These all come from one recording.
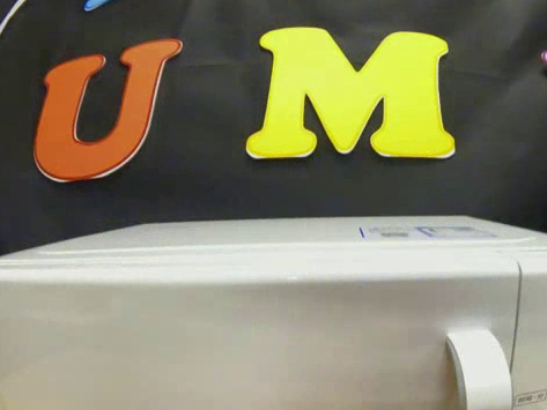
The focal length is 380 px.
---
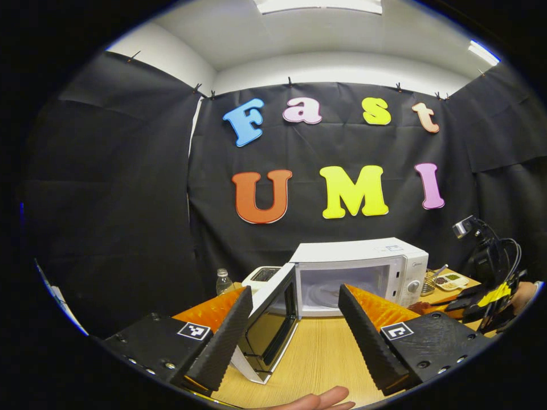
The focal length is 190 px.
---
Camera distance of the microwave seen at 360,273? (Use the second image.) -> About 53.4 centimeters.
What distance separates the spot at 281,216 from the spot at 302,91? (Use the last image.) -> About 87.6 centimeters.
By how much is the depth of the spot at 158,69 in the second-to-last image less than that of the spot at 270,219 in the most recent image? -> 25.2 centimeters.
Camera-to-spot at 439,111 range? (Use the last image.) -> About 67.5 centimeters.
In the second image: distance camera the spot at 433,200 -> About 67.1 centimeters.
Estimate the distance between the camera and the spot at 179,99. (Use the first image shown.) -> About 60.5 centimeters.
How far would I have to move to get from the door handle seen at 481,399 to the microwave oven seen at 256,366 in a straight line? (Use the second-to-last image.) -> About 8.7 centimeters.
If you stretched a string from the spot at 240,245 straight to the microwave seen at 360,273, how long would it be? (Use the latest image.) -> About 56.8 centimeters.
